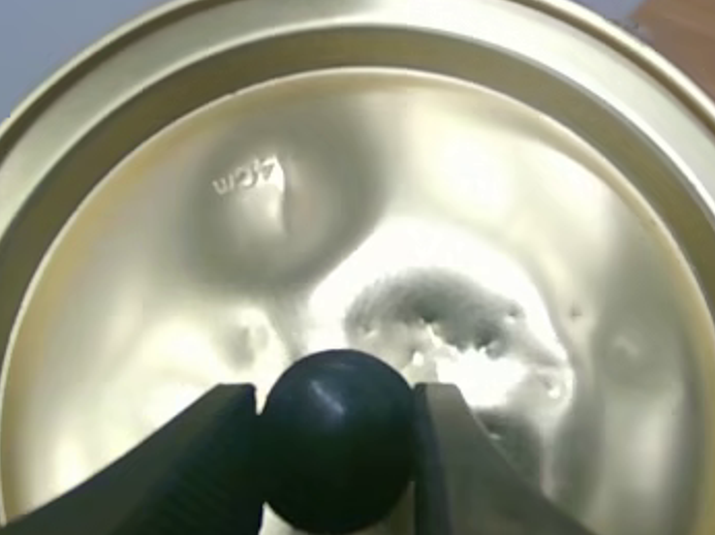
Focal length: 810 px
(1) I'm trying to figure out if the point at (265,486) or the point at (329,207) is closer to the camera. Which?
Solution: The point at (265,486) is in front.
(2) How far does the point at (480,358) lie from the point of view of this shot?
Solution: Somewhere near 143 mm.
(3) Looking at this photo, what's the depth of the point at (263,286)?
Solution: Its depth is about 152 mm.
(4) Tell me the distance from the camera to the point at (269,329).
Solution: Maybe 150 mm.
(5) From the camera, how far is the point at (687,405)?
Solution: About 137 mm from the camera.
